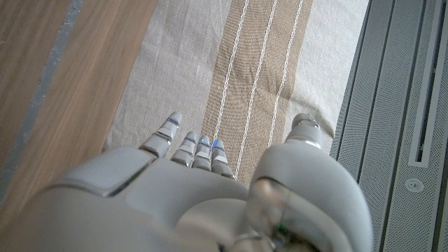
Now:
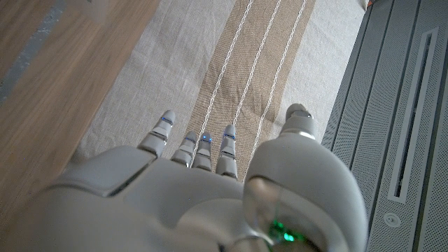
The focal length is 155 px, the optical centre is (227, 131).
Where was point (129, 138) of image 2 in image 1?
[151, 130]
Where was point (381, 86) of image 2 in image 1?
[394, 50]
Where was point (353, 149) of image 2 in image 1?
[367, 120]
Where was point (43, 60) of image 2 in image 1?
[71, 55]
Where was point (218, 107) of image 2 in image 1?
[232, 90]
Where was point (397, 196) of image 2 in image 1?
[419, 161]
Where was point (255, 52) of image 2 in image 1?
[264, 28]
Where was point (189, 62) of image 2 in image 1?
[199, 47]
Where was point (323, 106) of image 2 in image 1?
[338, 76]
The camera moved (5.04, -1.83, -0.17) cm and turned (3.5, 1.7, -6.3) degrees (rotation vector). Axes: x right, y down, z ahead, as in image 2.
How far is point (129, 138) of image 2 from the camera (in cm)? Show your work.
Same point in image 1: (151, 130)
Lens distortion: small
With the camera's turn undone = (151, 130) rotated by (-3.5, -1.7, 6.3) degrees = (145, 131)
Shift in x = 145 - 129 = 16 px
Pixels from centre = 145 - 227 = -82 px
Depth = (focal length · move right - pixels from centre · move ahead) / shift = (155 · 5.04 - (-82) · (-0.17)) / 16 = (781.2 - 13.94) / 16 = 767.26 / 16 = 48.0 cm
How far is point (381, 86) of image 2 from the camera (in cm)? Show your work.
Same point in image 1: (394, 50)
Lens distortion: small, but non-square pixels can throw off triangulation
Depth ≈ 128.2 cm
